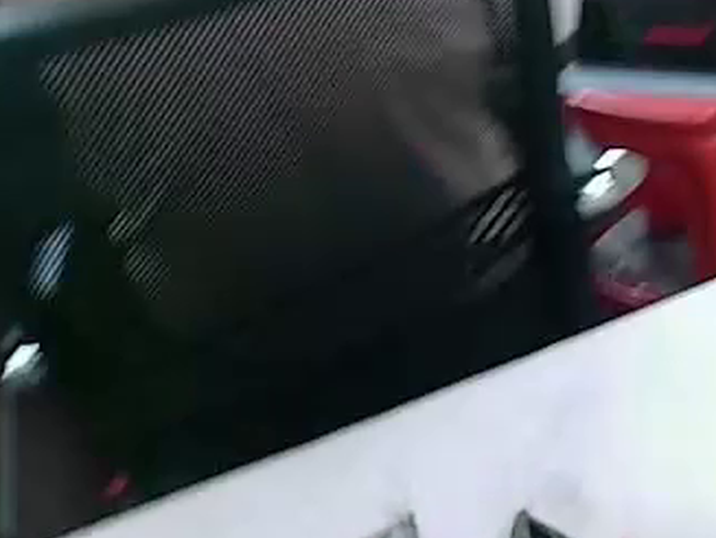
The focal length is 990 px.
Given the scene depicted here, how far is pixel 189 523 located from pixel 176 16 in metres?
0.26

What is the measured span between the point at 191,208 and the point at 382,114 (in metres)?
0.13

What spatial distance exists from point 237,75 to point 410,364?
0.26 m

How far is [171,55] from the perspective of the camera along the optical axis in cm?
55.9

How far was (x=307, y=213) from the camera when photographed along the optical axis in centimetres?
64.7

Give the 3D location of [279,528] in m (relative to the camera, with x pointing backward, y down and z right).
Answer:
(-0.439, 0.115, -0.035)

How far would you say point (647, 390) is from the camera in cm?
44.4

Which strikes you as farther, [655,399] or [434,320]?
[434,320]

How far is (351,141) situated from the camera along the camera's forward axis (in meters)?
0.62

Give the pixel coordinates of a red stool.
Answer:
(699, 134)

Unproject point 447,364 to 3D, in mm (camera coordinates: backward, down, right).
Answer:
(-736, 71, 67)

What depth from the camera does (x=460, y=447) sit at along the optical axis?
1.467 ft

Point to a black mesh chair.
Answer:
(283, 158)

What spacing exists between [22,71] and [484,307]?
33.9 cm

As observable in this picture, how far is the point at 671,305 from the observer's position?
0.48m

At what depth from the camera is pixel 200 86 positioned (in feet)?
1.89

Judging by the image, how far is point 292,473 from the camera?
1.496ft

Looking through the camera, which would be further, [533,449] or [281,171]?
[281,171]
